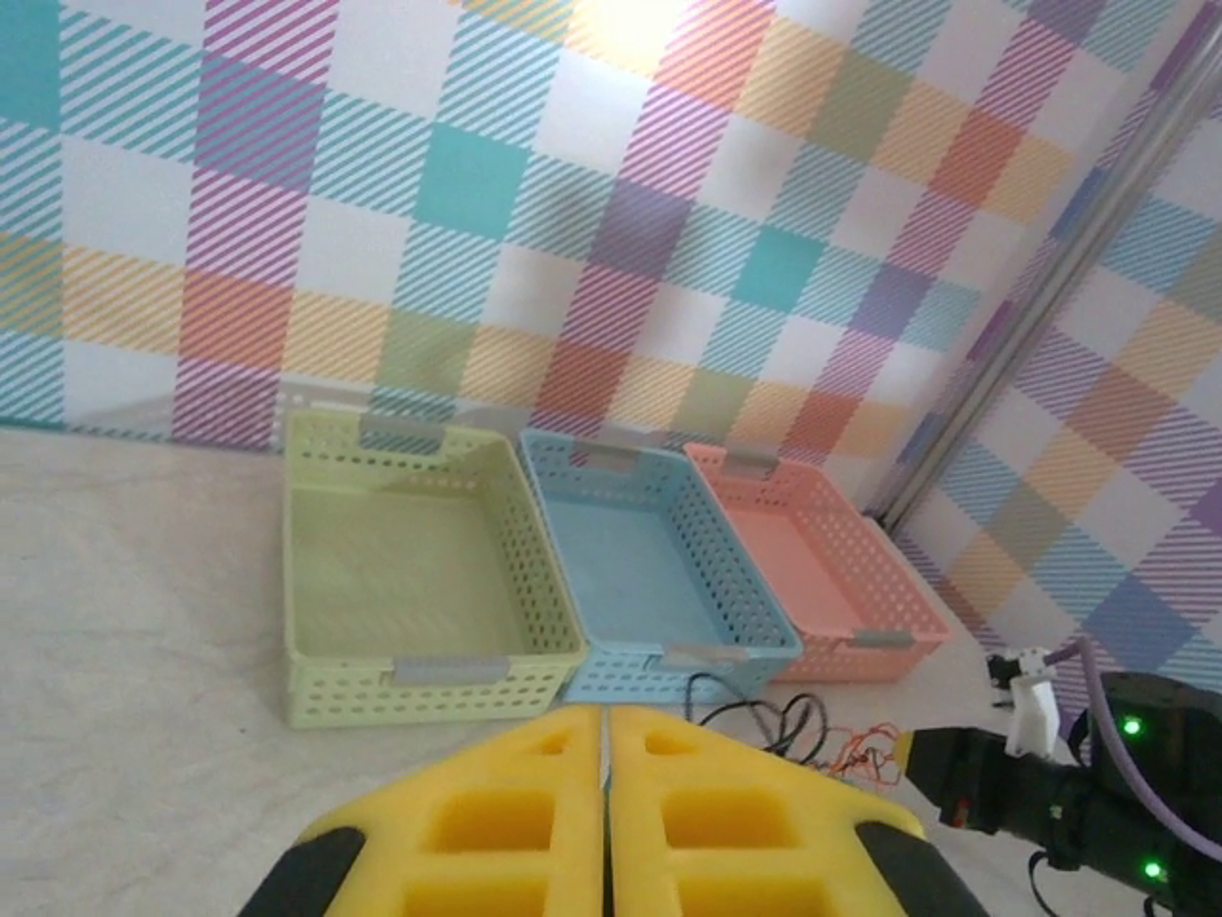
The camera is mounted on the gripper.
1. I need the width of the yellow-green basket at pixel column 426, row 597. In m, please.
approx. 0.222 m
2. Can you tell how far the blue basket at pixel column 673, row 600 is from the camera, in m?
approx. 0.760 m
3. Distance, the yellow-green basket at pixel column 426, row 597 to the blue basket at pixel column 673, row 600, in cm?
approx. 25.2 cm
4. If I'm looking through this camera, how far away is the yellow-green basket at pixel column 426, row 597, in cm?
approx. 64.6 cm
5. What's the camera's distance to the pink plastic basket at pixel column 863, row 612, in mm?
approx. 851 mm
